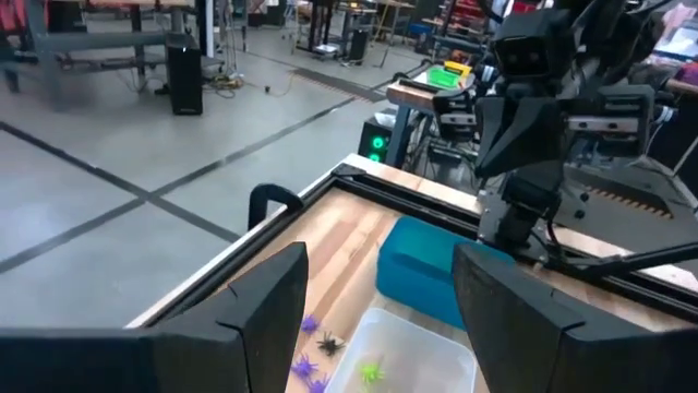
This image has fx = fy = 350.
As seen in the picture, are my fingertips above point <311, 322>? Yep
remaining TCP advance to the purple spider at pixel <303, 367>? Around 21 centimeters
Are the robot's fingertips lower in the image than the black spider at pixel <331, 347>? Nope
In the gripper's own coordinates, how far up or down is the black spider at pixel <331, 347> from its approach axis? Down: 25 centimeters
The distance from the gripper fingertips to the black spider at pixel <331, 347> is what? Around 35 centimeters
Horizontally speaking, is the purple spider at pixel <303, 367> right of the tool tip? Nope
